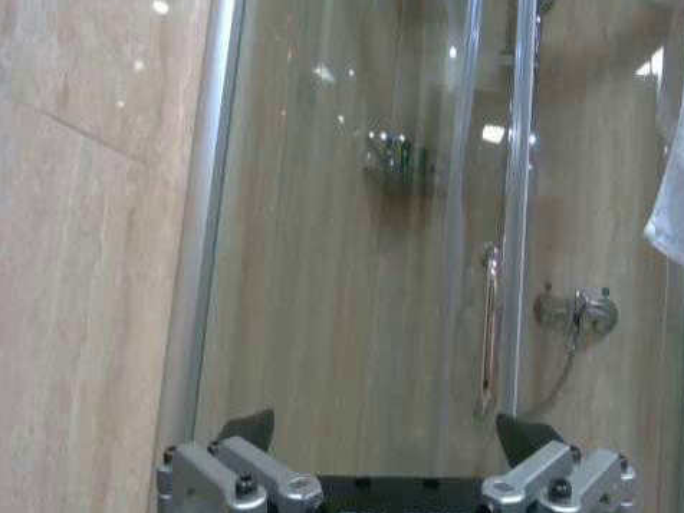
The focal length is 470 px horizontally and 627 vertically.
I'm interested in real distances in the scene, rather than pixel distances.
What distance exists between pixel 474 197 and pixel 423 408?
0.198 metres

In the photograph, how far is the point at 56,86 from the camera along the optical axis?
494 millimetres

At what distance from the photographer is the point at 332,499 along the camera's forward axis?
5.17 inches

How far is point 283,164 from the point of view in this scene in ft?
2.151

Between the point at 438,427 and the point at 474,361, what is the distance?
0.069 meters

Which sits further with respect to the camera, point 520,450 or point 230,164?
point 230,164

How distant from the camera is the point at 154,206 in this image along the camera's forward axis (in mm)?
607

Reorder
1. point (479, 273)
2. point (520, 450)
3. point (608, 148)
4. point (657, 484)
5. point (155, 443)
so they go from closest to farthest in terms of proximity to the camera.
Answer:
point (520, 450)
point (479, 273)
point (155, 443)
point (657, 484)
point (608, 148)

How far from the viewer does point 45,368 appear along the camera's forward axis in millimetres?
485

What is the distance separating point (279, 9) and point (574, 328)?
0.925 meters

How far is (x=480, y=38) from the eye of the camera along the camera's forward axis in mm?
585

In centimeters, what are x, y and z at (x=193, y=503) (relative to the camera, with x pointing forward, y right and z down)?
(14.8, -4.7, 5.8)

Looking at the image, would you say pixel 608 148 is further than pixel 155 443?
Yes

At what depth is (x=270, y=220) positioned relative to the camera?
0.646 m

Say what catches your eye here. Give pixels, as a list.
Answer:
- shower glass (388,431)

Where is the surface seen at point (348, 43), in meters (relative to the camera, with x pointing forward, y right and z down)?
(0.658, 0.010, -0.222)

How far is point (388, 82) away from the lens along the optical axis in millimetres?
627

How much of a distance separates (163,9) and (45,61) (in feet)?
0.575
